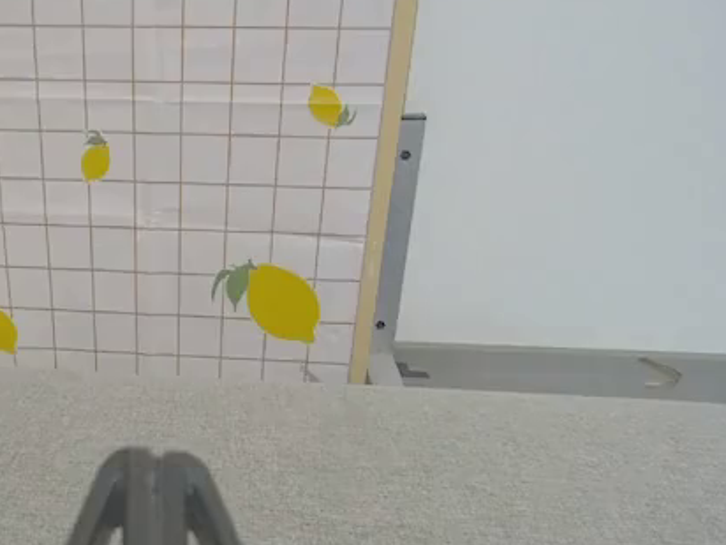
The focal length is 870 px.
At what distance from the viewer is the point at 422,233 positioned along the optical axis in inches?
44.76

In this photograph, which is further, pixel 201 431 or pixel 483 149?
pixel 483 149

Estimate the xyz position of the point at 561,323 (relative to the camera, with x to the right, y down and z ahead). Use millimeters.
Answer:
(242, 70, 1202)

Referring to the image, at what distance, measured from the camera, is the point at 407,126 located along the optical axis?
38.69 inches

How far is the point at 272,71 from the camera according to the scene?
2.879ft

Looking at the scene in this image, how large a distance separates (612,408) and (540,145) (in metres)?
0.659

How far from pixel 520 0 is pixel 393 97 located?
9.30 inches

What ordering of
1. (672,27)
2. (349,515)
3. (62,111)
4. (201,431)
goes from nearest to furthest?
(349,515) < (201,431) < (62,111) < (672,27)

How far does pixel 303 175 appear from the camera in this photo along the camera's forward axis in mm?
915

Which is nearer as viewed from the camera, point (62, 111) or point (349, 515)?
point (349, 515)

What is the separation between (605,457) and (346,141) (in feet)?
1.757

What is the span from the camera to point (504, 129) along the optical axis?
1102 mm

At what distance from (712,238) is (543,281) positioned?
192 millimetres

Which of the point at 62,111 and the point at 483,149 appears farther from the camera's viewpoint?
the point at 483,149

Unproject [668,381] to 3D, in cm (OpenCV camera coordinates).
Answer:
(38.8, 14.9, 126.2)

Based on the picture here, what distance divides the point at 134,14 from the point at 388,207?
0.331 meters

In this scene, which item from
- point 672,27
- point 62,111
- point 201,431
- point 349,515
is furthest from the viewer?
point 672,27

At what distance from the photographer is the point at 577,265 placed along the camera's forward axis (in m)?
1.174

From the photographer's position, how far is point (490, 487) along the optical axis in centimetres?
39.1

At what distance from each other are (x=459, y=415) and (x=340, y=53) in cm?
50.9

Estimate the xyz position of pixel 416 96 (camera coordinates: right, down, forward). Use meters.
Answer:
(0.055, -0.197, 1.074)

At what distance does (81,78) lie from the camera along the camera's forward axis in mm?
859

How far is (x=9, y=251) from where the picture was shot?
0.913 metres
